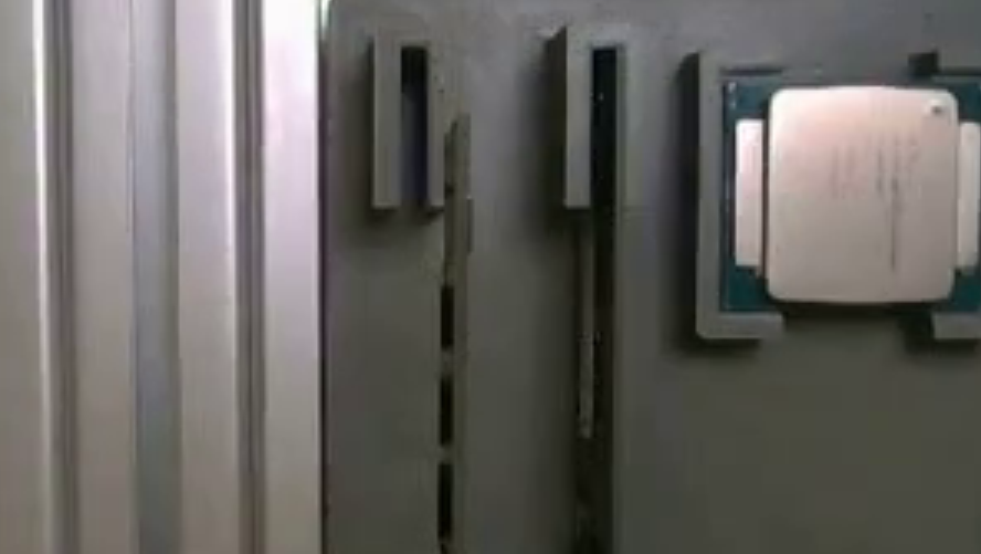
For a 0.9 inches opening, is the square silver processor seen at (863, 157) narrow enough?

No.

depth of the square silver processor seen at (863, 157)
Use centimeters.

25.2

